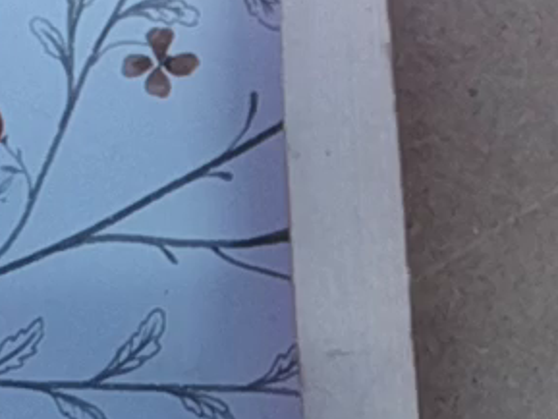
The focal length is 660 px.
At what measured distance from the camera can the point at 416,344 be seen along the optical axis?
3.91 inches

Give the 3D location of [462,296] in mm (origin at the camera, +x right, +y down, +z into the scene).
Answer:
(29, 14, 99)

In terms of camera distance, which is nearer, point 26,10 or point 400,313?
point 400,313

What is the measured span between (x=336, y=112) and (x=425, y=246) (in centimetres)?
2.7

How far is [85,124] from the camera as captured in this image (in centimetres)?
11.0

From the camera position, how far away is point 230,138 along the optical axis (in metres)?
0.109

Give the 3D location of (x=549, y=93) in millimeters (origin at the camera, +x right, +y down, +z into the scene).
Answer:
(44, -20, 101)

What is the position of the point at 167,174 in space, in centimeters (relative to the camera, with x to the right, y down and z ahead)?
(-1.9, -0.6, 10.9)

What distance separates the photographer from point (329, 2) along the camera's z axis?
9.0cm

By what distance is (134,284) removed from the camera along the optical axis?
10.7 cm

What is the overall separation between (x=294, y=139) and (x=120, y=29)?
0.044m

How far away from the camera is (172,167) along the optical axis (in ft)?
0.357

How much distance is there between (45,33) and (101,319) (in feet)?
0.168

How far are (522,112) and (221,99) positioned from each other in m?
0.050

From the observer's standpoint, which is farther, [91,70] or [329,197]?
[91,70]

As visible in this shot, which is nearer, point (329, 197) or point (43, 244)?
point (329, 197)

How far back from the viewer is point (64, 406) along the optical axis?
0.346 feet

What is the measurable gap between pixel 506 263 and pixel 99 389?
70 millimetres

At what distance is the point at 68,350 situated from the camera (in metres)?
0.106

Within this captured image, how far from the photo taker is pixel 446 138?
0.102 m

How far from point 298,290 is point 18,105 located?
0.062 metres
